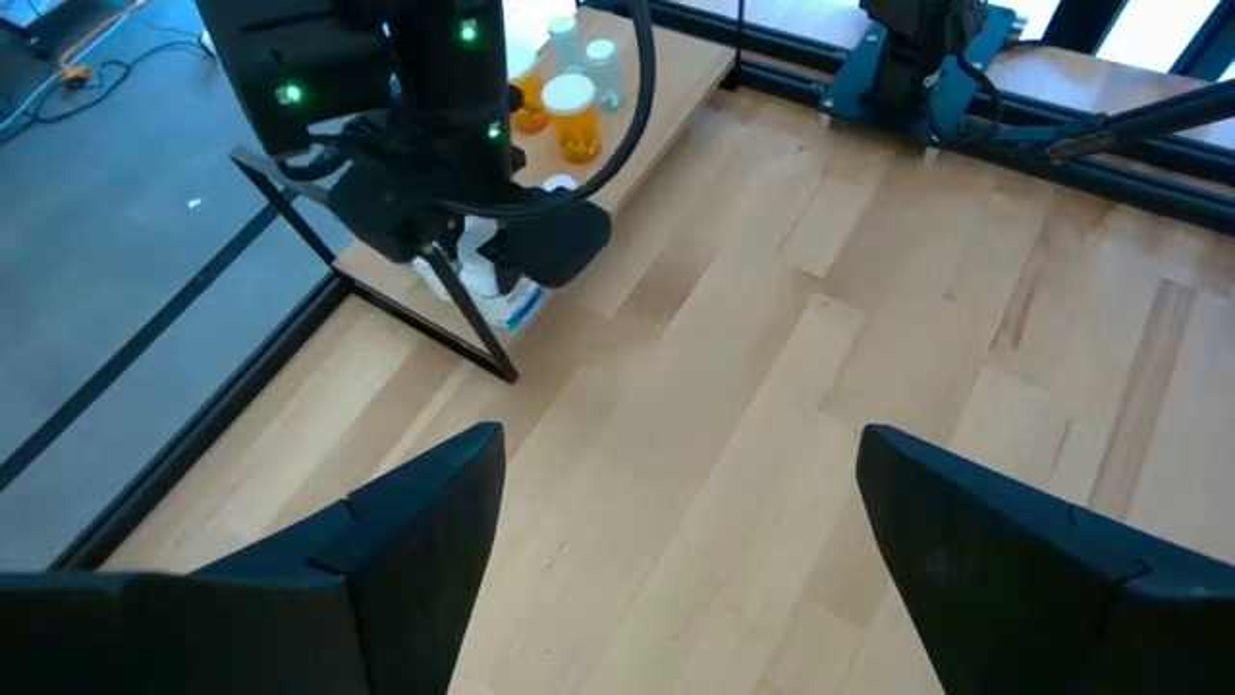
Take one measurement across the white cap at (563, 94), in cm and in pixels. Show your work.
Physical size: about 4.4 cm
Edges: (543, 94), (595, 94)
Apparent size = 595 - 543 = 52 px
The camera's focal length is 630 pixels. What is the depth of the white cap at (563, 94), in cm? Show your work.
Depth = focal length * physical size / apparent size = 630 * 4.4 / 52 = 53.3 cm
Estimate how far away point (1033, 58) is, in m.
0.64
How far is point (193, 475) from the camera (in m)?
0.53
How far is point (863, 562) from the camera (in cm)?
43.0
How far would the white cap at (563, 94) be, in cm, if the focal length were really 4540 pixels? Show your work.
Depth = focal length * physical size / apparent size = 4540 * 4.4 / 52 = 384.2 cm
